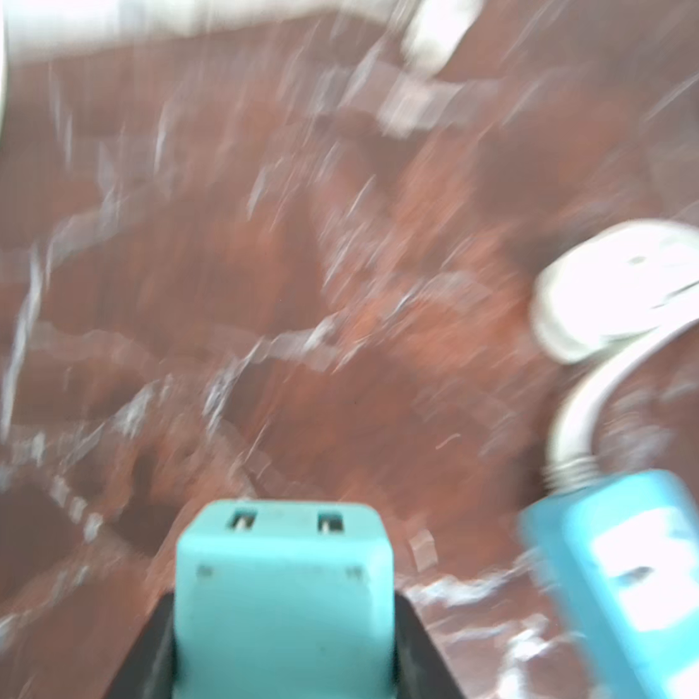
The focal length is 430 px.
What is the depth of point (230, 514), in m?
0.09
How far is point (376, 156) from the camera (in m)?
0.27
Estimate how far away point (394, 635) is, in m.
0.08
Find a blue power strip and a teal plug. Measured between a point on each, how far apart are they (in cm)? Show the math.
Blue power strip: pixel (630, 561), depth ≈ 17.5 cm
Teal plug: pixel (285, 680), depth ≈ 7.5 cm
Offset across the image ≈ 14.2 cm
Depth offset = 17.5 - 7.5 = 10.0 cm
Distance = sqrt(offset across the image^2 + depth offset^2) = sqrt(14.2^2 + 10.0^2) = 17.4 cm
